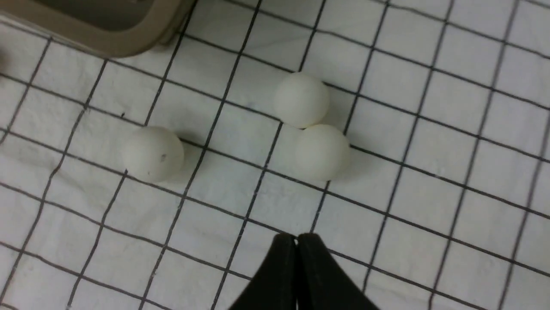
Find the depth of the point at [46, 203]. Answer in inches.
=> 12.0 inches.
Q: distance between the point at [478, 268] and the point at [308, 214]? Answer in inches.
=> 5.3 inches.
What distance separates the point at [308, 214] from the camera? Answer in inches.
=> 11.9 inches.
